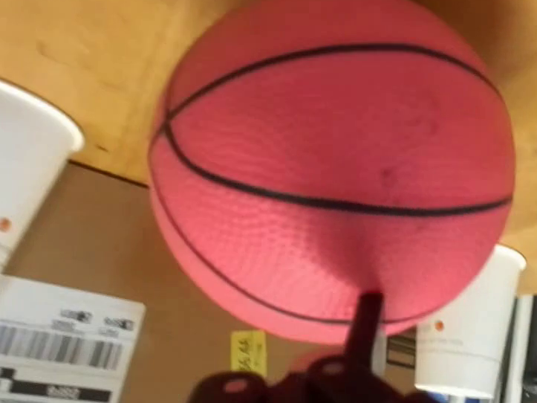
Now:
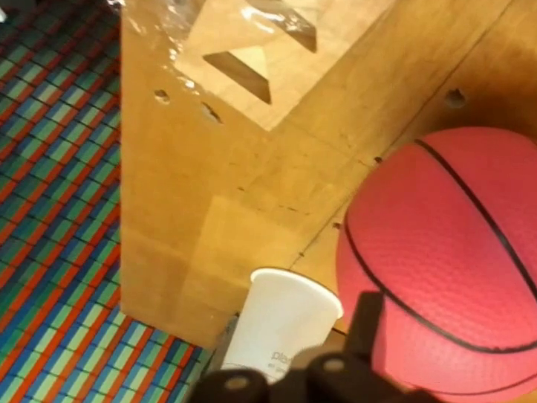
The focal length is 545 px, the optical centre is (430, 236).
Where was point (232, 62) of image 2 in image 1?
out of view
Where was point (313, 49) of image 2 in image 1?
out of view
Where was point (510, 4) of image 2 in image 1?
out of view
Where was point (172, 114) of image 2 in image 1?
out of view
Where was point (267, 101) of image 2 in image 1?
out of view
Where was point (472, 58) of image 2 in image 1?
out of view
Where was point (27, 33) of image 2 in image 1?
out of view
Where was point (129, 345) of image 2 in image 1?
out of view
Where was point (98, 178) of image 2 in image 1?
out of view
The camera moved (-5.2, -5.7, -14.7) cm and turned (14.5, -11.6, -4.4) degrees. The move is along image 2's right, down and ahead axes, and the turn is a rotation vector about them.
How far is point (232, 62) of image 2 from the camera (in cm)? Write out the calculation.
Match in image 1: out of view, so can't triangulate
Depth by eye ≈ 24.5 cm
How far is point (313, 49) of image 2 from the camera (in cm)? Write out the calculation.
Match in image 1: out of view, so can't triangulate
Depth by eye ≈ 22.4 cm
